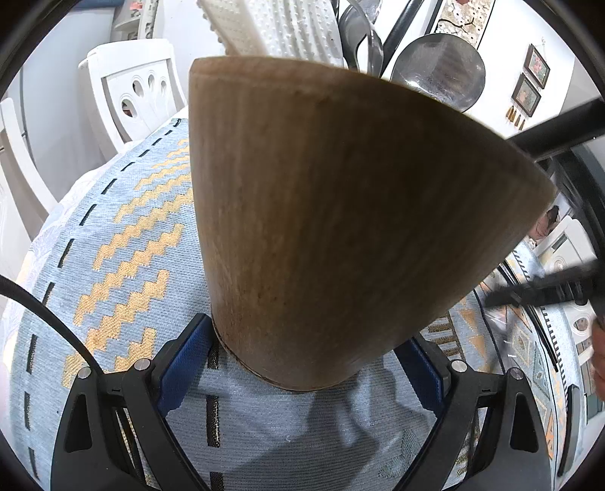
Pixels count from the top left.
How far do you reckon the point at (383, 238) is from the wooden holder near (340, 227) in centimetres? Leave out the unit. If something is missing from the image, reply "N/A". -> 0.8
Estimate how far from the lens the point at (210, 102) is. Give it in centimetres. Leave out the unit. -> 3.1
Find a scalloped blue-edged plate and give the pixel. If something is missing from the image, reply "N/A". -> N/A
